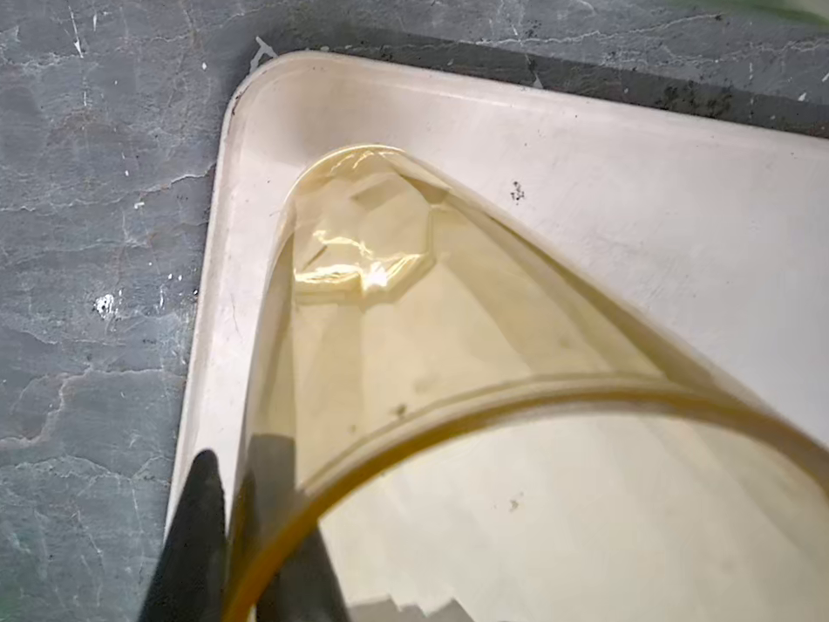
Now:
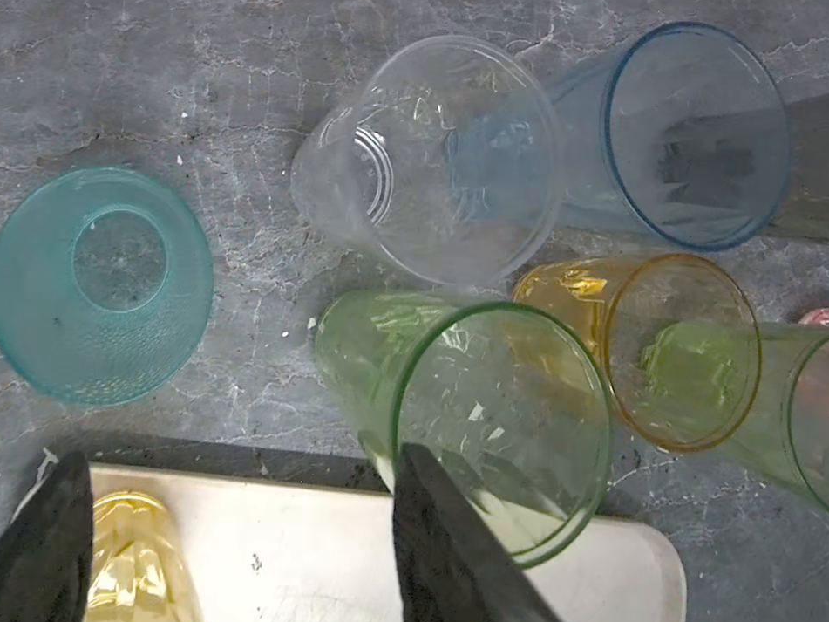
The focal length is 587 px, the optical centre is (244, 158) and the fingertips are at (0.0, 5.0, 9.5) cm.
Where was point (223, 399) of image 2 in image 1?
out of view
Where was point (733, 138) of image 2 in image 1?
out of view
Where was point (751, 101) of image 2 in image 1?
out of view
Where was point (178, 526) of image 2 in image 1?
[420, 139]
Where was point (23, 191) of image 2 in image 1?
out of view
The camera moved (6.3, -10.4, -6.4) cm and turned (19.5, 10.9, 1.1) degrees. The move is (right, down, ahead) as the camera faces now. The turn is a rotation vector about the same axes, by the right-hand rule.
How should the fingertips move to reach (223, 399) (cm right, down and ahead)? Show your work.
In image 1: out of view, so can't triangulate
Depth: about 32.2 cm
Right of the camera: about -1.2 cm
Down from the camera: about 12.4 cm
From the fingertips = (right, down, depth) - fingertips = (-1.2, 12.4, 32.2) - (0.0, 5.0, 9.5) = (-1.2, 7.4, 22.7) cm
Between the fingers? no
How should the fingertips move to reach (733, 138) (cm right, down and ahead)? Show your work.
In image 1: out of view, so can't triangulate
Depth: about 24.5 cm
Right of the camera = (x - centre x) * depth / focal length = (733 - 244) * 24.5 / 587 = 20.4 cm
Down from the camera = (y - centre y) * depth / focal length = (138 - 158) * 24.5 / 587 = -0.8 cm
From the fingertips = (right, down, depth) - fingertips = (20.4, -0.8, 24.5) - (0.0, 5.0, 9.5) = (20.4, -5.8, 15.0) cm
Between the fingers? no
